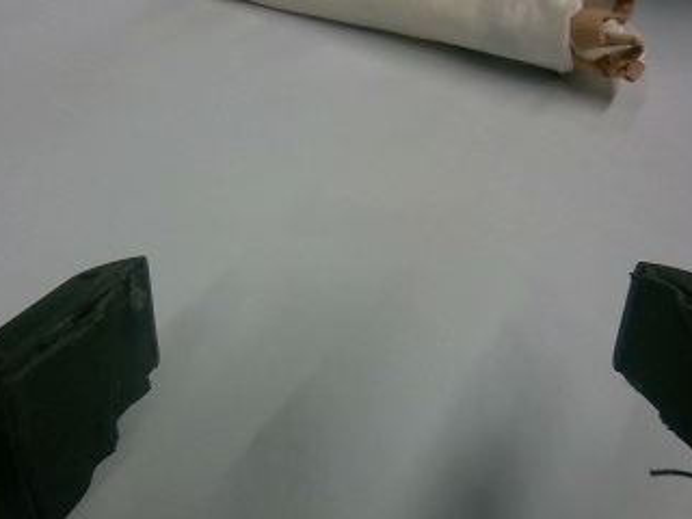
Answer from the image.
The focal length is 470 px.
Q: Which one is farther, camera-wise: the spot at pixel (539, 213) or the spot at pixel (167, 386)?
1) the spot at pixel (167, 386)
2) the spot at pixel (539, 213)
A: 2
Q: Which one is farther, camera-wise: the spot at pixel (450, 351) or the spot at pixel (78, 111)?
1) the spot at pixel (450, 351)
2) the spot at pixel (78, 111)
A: 2
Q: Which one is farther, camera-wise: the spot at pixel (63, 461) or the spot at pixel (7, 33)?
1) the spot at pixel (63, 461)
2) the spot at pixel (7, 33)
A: 2
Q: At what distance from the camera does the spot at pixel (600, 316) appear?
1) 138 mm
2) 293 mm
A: 1
